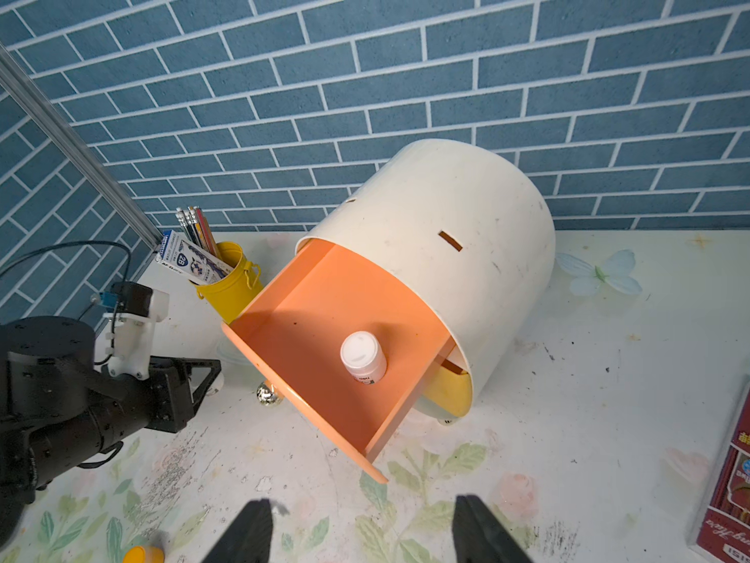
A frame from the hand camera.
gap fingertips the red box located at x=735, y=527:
44.4 cm
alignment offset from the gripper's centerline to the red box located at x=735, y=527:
35.7 cm right, 22.1 cm down
